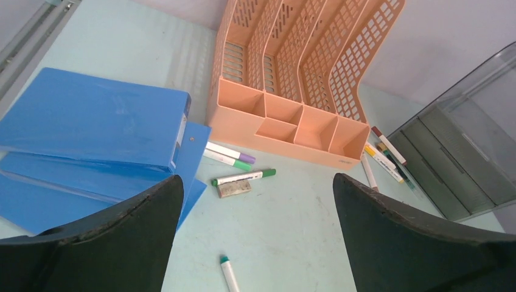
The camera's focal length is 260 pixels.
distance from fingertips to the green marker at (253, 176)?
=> Approx. 12.0in.
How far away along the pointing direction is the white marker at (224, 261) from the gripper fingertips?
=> Approx. 1.0in.
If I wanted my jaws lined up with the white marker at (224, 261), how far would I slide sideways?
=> 1.8in to the left.
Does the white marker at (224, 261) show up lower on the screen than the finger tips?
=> Yes.
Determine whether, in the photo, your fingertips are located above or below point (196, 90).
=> Below.
